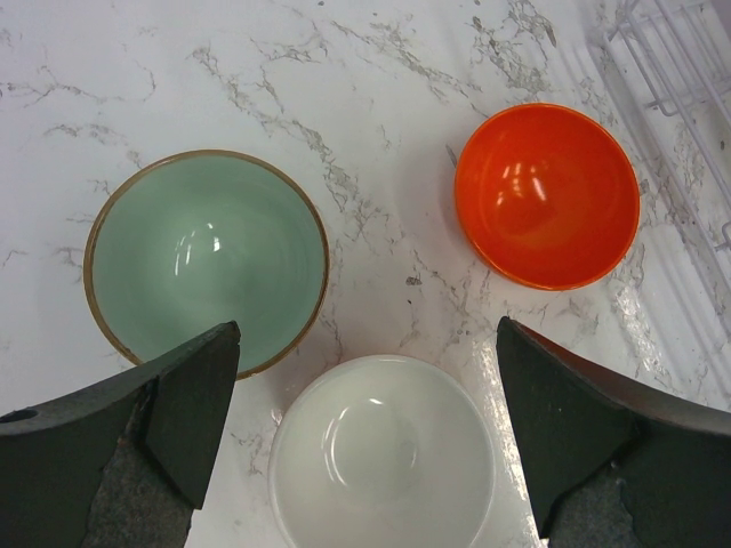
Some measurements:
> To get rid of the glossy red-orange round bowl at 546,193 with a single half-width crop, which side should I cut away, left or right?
Right
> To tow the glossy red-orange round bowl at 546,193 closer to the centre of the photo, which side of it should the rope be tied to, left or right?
Left
